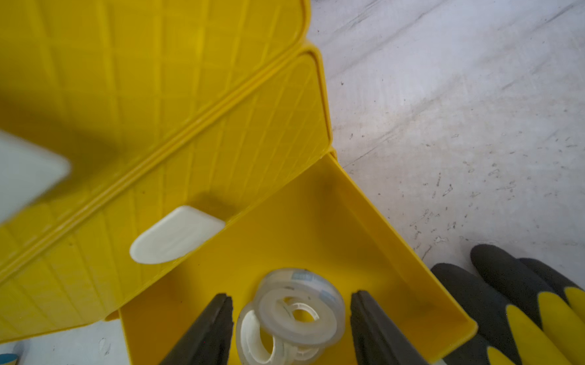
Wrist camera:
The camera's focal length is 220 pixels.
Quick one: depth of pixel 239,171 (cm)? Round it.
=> 11 cm
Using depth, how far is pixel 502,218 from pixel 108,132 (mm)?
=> 244 mm
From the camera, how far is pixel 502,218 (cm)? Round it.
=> 17 cm
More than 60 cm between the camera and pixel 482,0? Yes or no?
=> No
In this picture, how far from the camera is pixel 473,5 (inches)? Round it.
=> 10 in
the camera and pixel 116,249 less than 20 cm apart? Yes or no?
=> Yes
